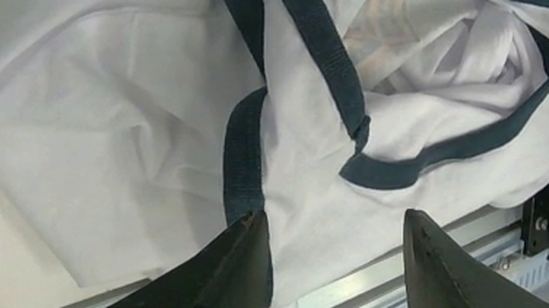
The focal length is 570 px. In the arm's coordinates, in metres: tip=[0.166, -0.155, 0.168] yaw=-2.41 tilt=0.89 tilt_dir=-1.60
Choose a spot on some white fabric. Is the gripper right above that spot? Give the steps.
White fabric: pixel (113, 75)
Going straight down, the gripper lands at: (154, 136)
Offset right in the picture ≈ -0.013 m
Offset up in the picture ≈ 0.026 m
Picture right, in the arm's axes = (cos(yaw), sin(yaw)) = (cos(-2.41), sin(-2.41)) = (-0.744, -0.668)
Picture up, in the arm's axes = (-sin(yaw), cos(yaw)) = (0.668, -0.744)
Move = offset right * picture right + offset up * picture up = -0.013 * (-0.744, -0.668) + 0.026 * (0.668, -0.744) = (0.027, -0.011) m
New position = tip + move = (0.166, -0.155) + (0.027, -0.011) = (0.193, -0.166) m
Length of the move = sqrt(0.027^2 + (-0.011)^2) = 0.029 m
Lined up (within 0.02 m)? 0.029 >= 0.02, so no
